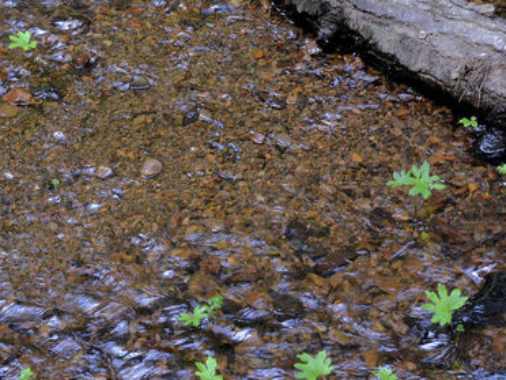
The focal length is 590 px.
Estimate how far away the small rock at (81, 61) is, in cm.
459.4
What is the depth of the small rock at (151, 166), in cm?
388.7
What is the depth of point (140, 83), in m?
4.422
